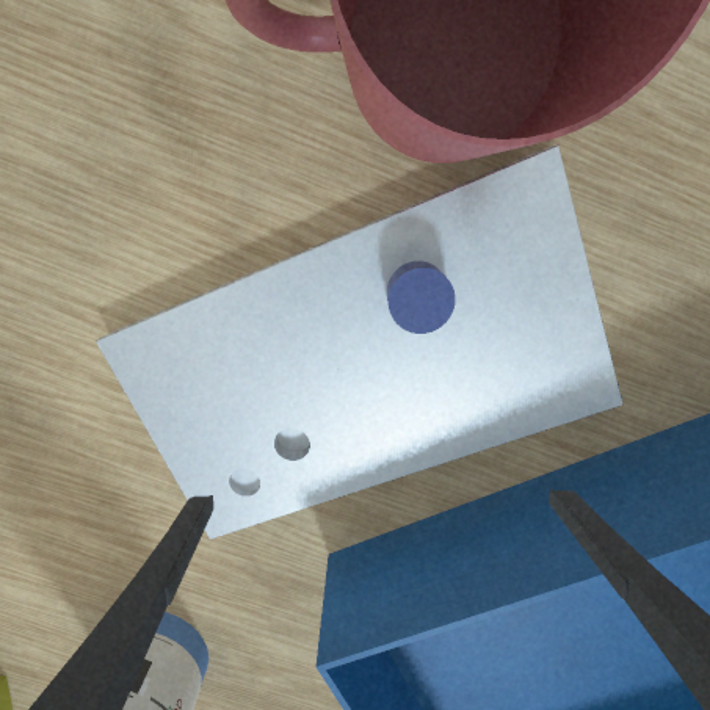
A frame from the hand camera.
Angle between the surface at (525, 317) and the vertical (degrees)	90
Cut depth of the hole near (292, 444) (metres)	0.01
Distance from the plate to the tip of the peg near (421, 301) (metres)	0.02
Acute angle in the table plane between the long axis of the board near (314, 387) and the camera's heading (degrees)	64
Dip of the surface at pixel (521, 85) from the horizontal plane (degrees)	0
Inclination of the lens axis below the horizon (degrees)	73
